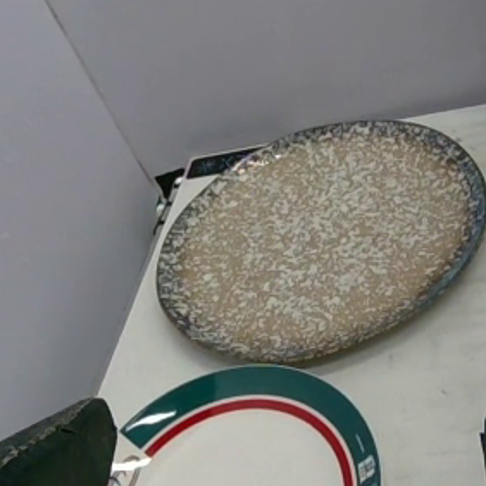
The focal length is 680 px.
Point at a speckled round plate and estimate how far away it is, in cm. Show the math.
Location: (338, 230)
Endpoints: (169, 317), (474, 164)
Apparent size = sqrt((474 - 169)**2 + (317 - 164)**2) = 341 px
Actual size ~ 27.0 cm
Distance = focal length * actual size / apparent size = 680 * 27.0 / 341 = 53.8 cm
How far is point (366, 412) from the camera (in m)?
0.435
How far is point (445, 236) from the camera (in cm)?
50.8
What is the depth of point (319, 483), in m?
0.404
